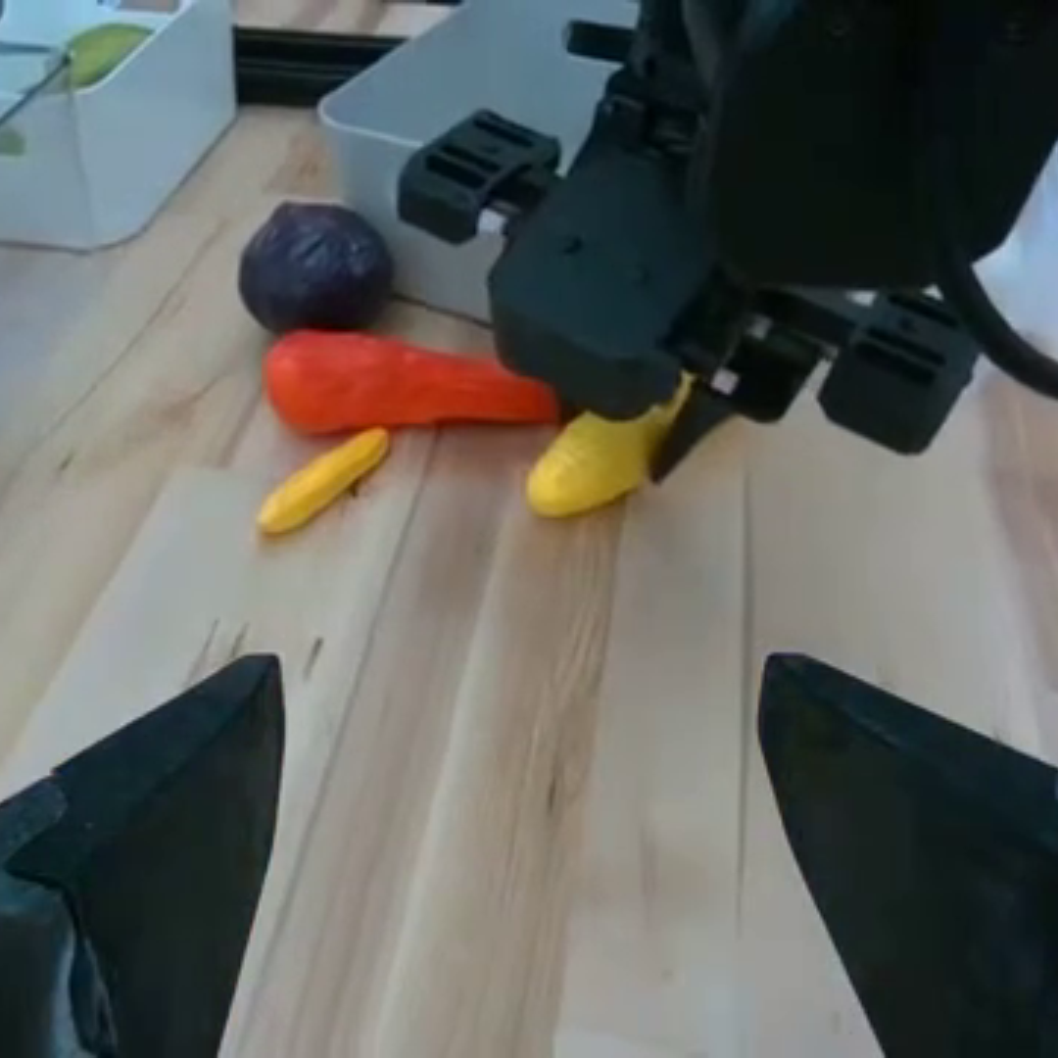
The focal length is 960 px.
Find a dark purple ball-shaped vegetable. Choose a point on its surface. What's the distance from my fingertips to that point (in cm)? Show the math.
Where the fingertips would meet: pixel (523, 705), depth: about 11.0 cm
Dark purple ball-shaped vegetable: pixel (318, 263), depth: about 39.1 cm
Ahead = object depth - fingertip depth = 39.1 - 11.0 = 28.1 cm
Right of the fingertips: about -5.8 cm
Down from the fingertips: about -13.3 cm
Total distance = sqrt(ahead^2 + right^2 + down^2) = sqrt(28.1^2 + (-5.8)^2 + (-13.3)^2) = 31.6 cm
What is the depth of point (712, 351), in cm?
23.5
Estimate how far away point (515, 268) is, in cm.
23.4
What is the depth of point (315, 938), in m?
0.253
